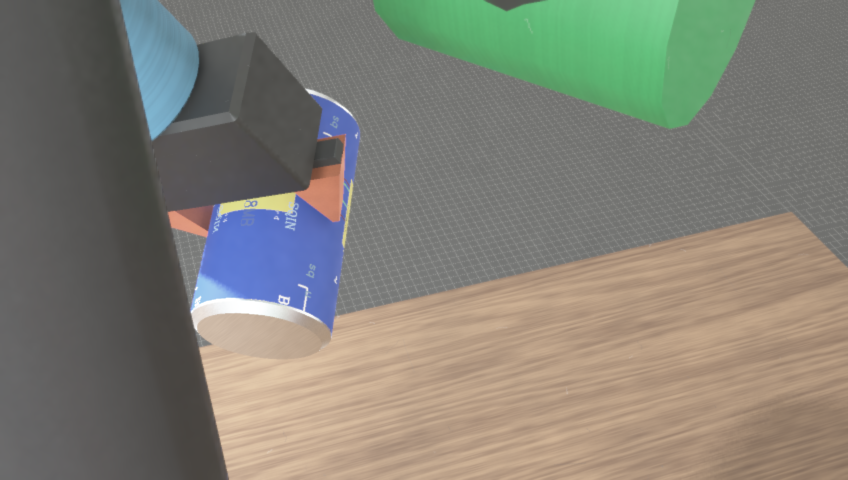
The z-distance from the camera to point (323, 343) is 17.6 in.
The distance separating the can at pixel (276, 264) and point (304, 343) is roughly 1.7 in.
Of point (541, 217) and the can at pixel (276, 264), the camera is closer to the can at pixel (276, 264).
Along the camera's viewing axis, point (304, 343) is 17.6 in out.
As the crow flies, point (541, 217) to point (504, 15) is 61.0 in.
Comparing how far point (769, 467) and point (242, 317) are from the camera, the nearer is point (242, 317).
Point (573, 178) and point (323, 343) are 57.7 in apart.
